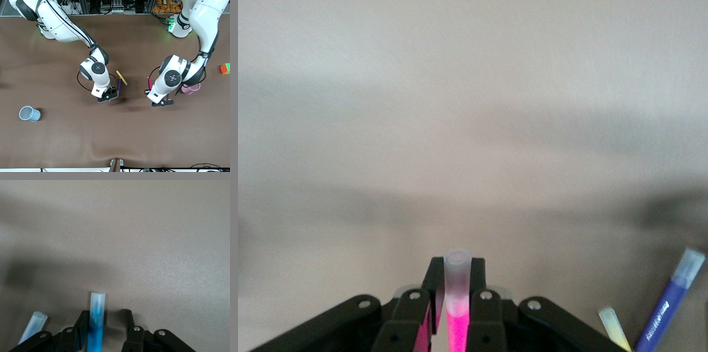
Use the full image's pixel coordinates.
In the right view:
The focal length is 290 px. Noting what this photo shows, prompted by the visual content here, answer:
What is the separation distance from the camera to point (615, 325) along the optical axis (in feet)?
0.953

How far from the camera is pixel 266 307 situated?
0.288m

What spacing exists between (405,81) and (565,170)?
0.153m

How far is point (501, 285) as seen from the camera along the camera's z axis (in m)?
0.282

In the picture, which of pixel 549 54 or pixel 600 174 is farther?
pixel 600 174

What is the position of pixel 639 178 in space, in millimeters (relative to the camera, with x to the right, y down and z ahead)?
(146, 0, 251)

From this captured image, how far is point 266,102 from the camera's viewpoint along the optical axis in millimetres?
229

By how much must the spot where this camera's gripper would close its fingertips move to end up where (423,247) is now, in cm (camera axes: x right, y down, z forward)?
(-3.9, 0.3, 10.5)

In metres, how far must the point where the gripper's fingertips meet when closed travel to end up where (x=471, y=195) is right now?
0.102

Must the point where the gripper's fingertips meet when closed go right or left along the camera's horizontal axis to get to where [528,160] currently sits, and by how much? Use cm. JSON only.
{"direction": "right", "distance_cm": 5.6}

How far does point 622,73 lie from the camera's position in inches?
8.86

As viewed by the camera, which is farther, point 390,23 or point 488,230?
point 488,230

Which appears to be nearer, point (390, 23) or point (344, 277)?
point (390, 23)

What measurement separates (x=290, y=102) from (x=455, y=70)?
0.137m

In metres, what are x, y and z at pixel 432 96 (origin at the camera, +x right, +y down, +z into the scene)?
(-0.035, -0.066, 0.229)

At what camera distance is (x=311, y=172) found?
247mm

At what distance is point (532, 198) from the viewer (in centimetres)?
25.6

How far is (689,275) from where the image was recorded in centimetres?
27.1

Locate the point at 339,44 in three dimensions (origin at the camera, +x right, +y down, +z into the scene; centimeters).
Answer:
(-10.4, -10.3, 21.7)

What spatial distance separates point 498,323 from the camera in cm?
9.5

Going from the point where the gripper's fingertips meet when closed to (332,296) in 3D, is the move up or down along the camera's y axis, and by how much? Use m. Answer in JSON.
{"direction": "down", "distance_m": 0.056}

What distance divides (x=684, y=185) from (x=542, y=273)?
0.153 m

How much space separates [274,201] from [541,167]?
0.791 feet

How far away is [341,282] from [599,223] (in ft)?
0.837

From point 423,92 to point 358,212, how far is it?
0.404ft
